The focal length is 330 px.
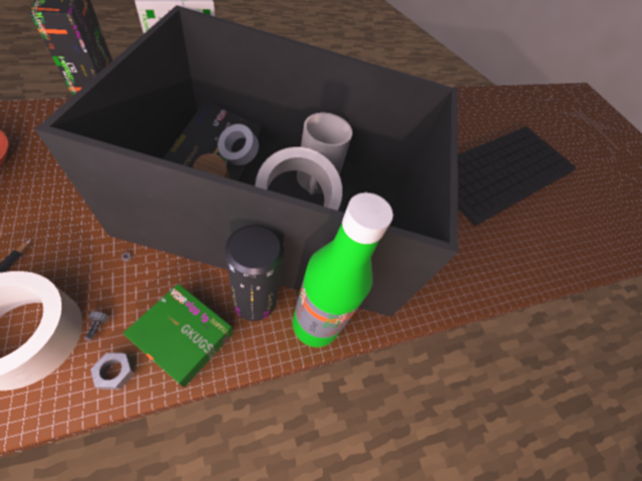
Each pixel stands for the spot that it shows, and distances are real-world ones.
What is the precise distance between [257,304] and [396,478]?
107.6 centimetres

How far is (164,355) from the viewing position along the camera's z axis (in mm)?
334

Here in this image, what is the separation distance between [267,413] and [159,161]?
1065 mm

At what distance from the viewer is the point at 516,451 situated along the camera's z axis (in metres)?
1.190

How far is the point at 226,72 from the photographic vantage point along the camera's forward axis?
1.576ft

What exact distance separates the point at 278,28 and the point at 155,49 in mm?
2471

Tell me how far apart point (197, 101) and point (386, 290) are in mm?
425

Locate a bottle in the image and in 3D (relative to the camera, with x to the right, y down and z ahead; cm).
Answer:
(341, 273), at (1.6, 2.5, 25.7)

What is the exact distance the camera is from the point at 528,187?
586 millimetres

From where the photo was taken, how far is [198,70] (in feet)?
1.602

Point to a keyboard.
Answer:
[506,173]

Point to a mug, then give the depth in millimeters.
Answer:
(325, 133), 498 millimeters

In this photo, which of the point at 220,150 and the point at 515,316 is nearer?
the point at 220,150

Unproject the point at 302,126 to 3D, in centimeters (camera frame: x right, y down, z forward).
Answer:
(-3.0, -18.2, 52.7)

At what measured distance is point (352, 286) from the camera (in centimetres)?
26.6

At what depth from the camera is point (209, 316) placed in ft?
1.189

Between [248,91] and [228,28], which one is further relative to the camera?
[248,91]

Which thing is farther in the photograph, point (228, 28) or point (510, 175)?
point (510, 175)

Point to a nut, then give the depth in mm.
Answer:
(103, 367), 337 mm

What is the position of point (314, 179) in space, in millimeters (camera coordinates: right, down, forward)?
(-9, -81, 442)

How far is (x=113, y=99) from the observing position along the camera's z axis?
0.355 m
